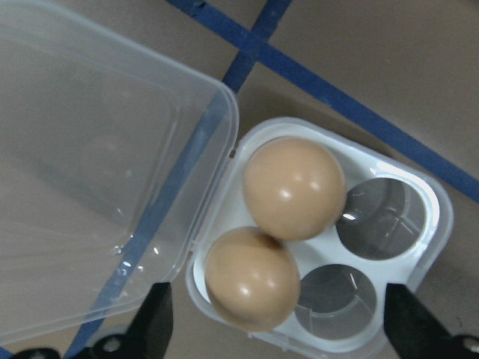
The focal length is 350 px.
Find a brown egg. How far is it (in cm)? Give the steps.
Pixel: (251, 277)
Endpoints: (209, 252), (294, 309)
Span in the image = √((294 − 209)² + (309 − 252)²) = 102 px
Actual span ≈ 4.3 cm
Depth = focal length × actual span ÷ span in the image = 350 × 4.3 ÷ 102 = 14.8 cm
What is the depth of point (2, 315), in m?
0.204
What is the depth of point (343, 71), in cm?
17.3
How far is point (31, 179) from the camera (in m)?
0.184
